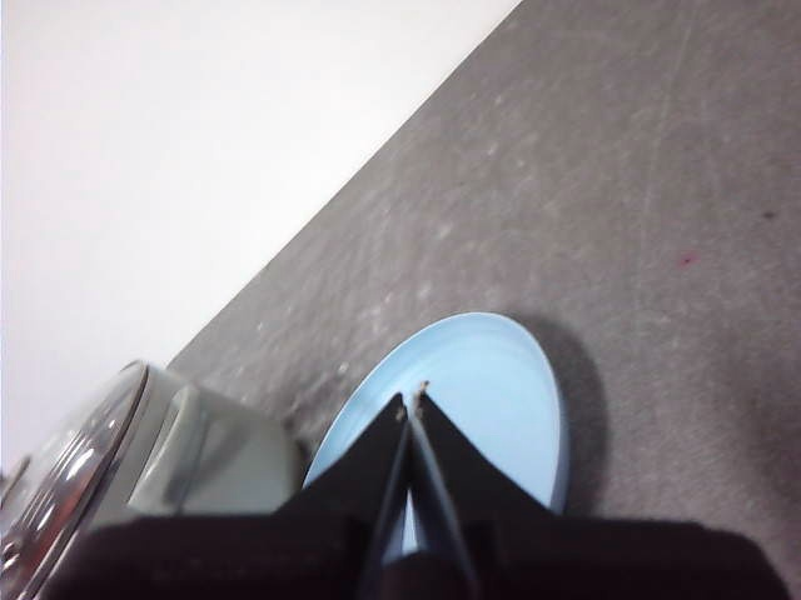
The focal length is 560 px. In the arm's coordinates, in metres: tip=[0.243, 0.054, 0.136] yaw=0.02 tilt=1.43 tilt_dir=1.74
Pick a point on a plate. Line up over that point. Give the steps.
Plate: at (501, 388)
Spot straight below the gripper: below the image
Error right in the image ≈ -0.043 m
Error up in the image ≈ 0.131 m
Image right, in the arm's axes = (cos(yaw), sin(yaw)) = (cos(0.02), sin(0.02)) = (1.000, 0.020)
Image up, in the arm's axes = (-sin(yaw), cos(yaw)) = (-0.020, 1.000)
Move = error right × image right + error up × image up = -0.043 × (1.000, 0.020) + 0.131 × (-0.020, 1.000) = (-0.046, 0.130) m
Goal = tip + move = (0.243, 0.054) + (-0.046, 0.130) = (0.197, 0.184) m
Length of the move = √((-0.046)² + 0.130²) = 0.138 m
Lined up already (within 0.02 m)? 0.138 ≥ 0.02, so no
